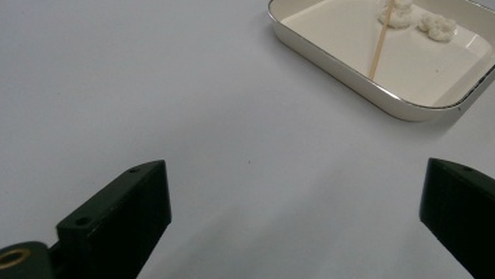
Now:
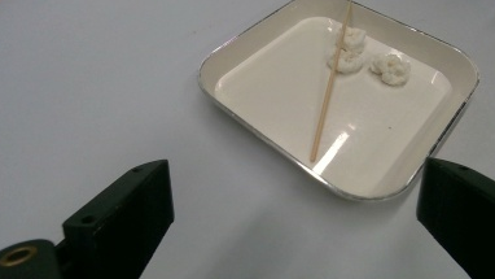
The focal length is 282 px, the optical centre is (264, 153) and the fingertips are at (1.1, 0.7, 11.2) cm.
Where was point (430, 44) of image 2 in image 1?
[473, 10]
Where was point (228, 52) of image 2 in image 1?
out of view
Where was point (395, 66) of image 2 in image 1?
[442, 23]
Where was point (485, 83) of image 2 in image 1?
out of view
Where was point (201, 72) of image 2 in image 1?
[270, 5]
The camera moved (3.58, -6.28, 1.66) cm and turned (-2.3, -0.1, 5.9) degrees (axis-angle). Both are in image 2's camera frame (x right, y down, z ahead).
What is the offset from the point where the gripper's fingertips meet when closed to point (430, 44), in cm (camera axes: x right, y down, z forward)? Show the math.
Same point in image 1: (473, 10)
Lens distortion: small
With the camera's turn undone = (473, 10) rotated by (2.3, 0.1, -5.9) degrees = (462, -26)
Parallax in y = -26 - 44 = -70 px
Pixels from centre = -26 - 153 = -179 px
Depth = (focal length * move down - pixels from centre * move ahead) / parallax = (282 * (-6.28) - (-179) * 1.66) / (-70) = (-1770.96 - (-297.14)) / (-70) = -1473.82 / (-70) = 21.1 cm
Right of the camera ~ 12.7 cm
Down from the camera ~ -8.2 cm
From the fingertips = (right, down, depth) - fingertips = (12.7, -8.2, 21.1) - (1.1, 0.7, 11.2) = (11.6, -8.9, 9.9) cm
Between the fingers? no
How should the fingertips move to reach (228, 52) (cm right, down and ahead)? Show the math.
Same point in image 1: out of view, so can't triangulate
Estimated depth ~ 20.1 cm
Right of the camera = (x - centre x) * depth / focal length = (228 - 264) * 20.1 / 282 = -2.6 cm
Down from the camera = (y - centre y) * depth / focal length = (52 - 153) * 20.1 / 282 = -7.2 cm
From the fingertips = (right, down, depth) - fingertips = (-2.6, -7.2, 20.1) - (1.1, 0.7, 11.2) = (-3.7, -7.9, 8.9) cm
Between the fingers? no
